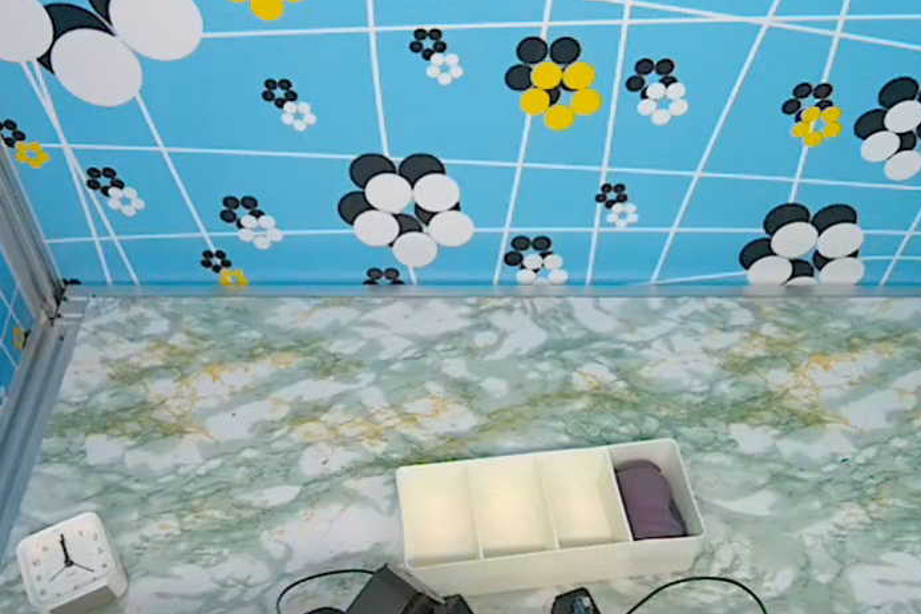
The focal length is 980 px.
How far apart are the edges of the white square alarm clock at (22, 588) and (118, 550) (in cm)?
9.6
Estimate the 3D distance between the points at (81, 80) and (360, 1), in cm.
31.2
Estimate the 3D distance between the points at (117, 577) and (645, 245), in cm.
71.9
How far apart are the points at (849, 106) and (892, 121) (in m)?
0.05
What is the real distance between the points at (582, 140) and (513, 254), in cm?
18.3
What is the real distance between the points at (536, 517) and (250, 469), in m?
0.31
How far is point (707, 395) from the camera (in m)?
1.12
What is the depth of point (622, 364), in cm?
116.1
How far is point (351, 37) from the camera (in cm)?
101.3
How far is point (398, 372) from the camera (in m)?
1.14
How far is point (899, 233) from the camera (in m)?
1.20
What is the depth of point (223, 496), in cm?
104.1
